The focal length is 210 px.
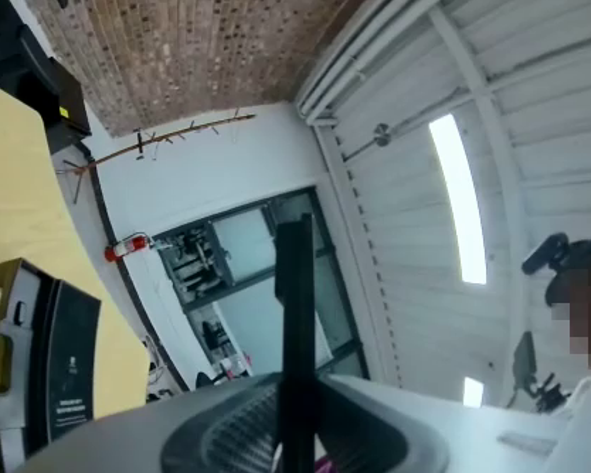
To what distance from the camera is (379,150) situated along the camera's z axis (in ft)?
6.683

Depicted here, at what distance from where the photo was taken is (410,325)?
7.408 feet

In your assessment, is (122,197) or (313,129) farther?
(313,129)

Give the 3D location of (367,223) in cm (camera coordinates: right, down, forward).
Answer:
(85.9, -17.5, 251.4)

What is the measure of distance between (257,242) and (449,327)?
7.534 ft

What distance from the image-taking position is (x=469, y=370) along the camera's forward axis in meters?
1.538

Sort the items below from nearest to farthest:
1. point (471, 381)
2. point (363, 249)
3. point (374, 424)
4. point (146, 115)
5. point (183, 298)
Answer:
point (374, 424)
point (471, 381)
point (146, 115)
point (183, 298)
point (363, 249)

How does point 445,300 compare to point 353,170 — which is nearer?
point 445,300

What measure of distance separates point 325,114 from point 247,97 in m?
0.894

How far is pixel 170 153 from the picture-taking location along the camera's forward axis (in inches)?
79.85

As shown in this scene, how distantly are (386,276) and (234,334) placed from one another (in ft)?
6.489

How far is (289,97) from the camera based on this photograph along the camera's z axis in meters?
2.457

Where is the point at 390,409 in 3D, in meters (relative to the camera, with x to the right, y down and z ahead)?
(0.037, 0.065, 0.061)

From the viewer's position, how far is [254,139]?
2.373m

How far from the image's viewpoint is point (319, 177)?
2.656 meters

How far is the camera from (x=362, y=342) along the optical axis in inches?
115.49

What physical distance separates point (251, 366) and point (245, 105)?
3.116 metres

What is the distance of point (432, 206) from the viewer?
167.7 cm

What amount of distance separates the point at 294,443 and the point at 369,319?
2.963m

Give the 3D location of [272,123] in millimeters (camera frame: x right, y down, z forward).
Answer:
(-262, -1344, 2467)

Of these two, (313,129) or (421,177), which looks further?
(313,129)

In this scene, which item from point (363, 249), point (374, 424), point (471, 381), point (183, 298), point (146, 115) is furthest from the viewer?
point (363, 249)

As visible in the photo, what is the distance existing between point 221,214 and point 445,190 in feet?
7.164
